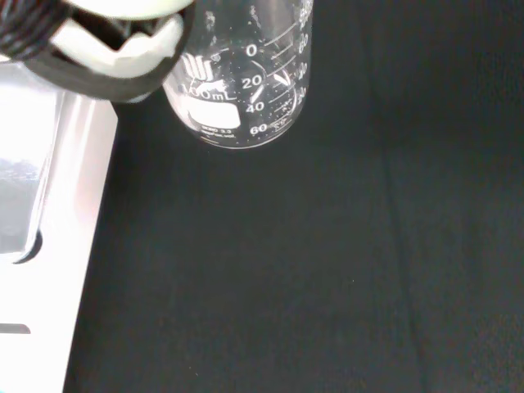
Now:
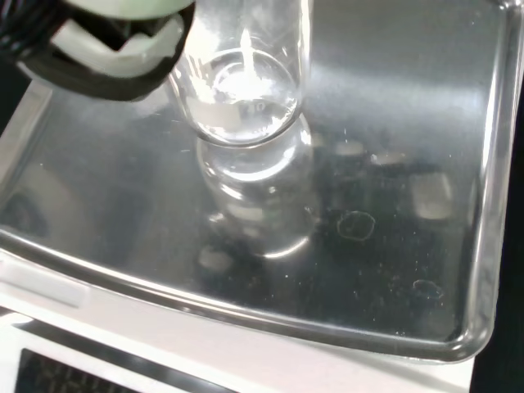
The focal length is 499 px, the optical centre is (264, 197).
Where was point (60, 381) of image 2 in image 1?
out of view
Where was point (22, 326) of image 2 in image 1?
out of view
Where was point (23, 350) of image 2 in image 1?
out of view
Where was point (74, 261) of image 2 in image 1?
out of view
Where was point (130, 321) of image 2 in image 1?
out of view
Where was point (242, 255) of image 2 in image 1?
out of view
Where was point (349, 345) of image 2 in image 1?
out of view
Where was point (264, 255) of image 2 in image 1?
out of view
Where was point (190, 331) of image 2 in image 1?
out of view
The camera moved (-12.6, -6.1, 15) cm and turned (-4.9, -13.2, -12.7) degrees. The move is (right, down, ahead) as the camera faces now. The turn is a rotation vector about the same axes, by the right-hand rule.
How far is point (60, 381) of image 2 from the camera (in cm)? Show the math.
In image 1: out of view, so can't triangulate
Estimated depth ~ 18.6 cm
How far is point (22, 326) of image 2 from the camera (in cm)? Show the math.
In image 1: out of view, so can't triangulate
Estimated depth ~ 19.2 cm
